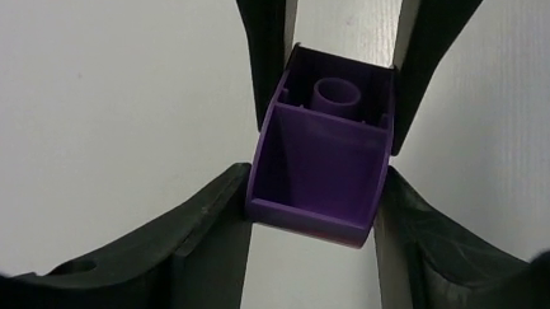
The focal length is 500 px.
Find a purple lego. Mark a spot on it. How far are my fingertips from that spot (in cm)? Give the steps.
Where the fingertips would meet: at (311, 177), depth ≈ 14.9 cm
Purple lego: at (325, 135), depth ≈ 12.6 cm
Forward = object depth - fingertip depth = 12.6 - 14.9 = -2.3 cm
Right of the fingertips ≈ 0.4 cm
Down from the fingertips ≈ -1.3 cm
Straight-line distance = sqrt(forward^2 + right^2 + down^2) = sqrt((-2.3)^2 + 0.4^2 + (-1.3)^2) = 2.7 cm
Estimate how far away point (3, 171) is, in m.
0.44
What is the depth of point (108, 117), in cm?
44.1
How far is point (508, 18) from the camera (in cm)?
40.8
